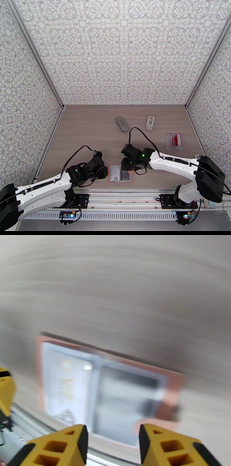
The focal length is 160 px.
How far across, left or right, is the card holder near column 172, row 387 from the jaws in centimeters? right 4.8 cm
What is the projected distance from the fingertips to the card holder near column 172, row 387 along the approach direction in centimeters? 4.8 cm
